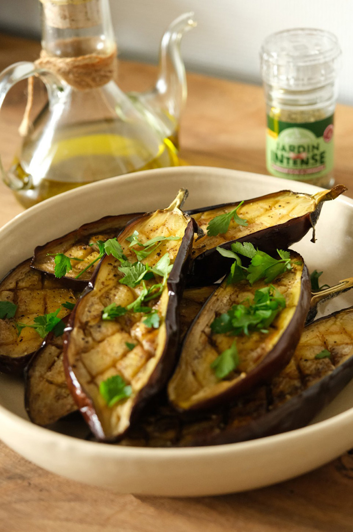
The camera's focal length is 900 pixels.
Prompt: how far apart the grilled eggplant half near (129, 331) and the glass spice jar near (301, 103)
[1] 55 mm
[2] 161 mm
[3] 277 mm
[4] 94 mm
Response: 3

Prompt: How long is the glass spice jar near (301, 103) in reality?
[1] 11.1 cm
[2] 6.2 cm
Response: 1

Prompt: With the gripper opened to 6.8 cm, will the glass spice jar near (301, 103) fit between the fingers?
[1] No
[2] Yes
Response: 2

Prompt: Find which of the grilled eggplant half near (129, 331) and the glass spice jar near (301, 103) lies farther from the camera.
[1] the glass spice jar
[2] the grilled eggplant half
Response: 1

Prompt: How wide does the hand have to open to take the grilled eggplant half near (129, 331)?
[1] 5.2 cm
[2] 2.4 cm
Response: 1

